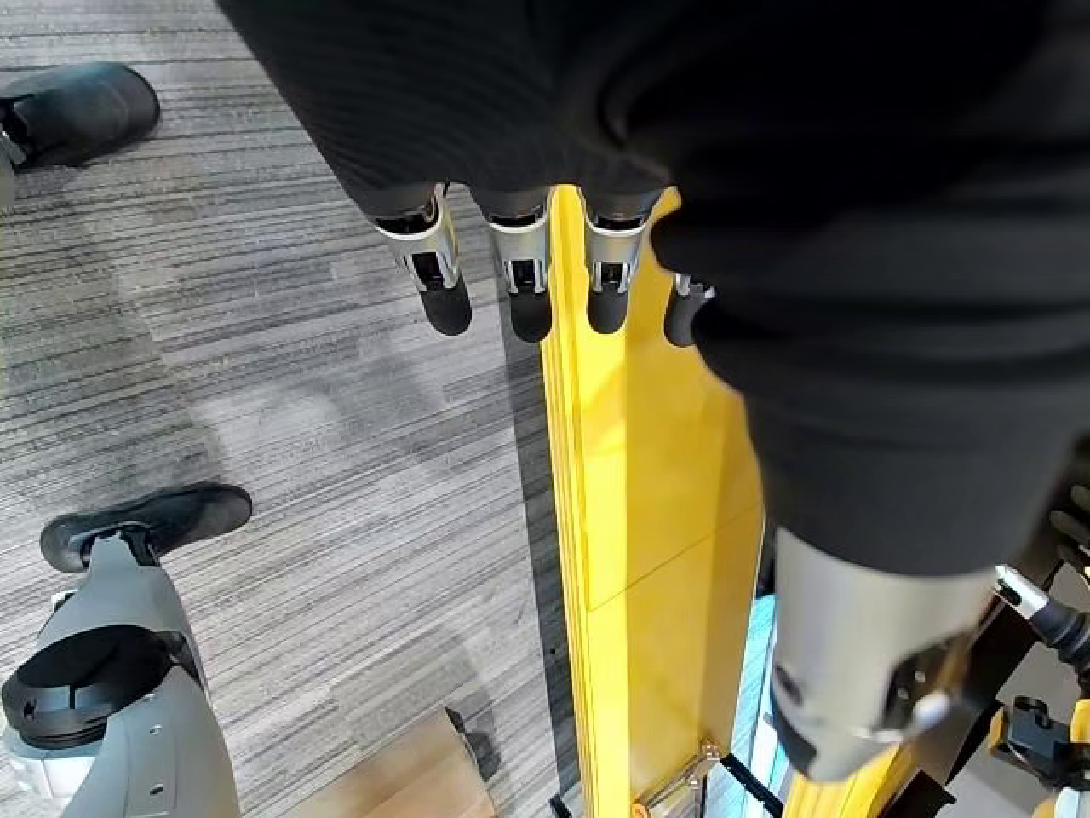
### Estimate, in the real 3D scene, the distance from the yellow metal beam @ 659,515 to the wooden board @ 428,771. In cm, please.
58.0

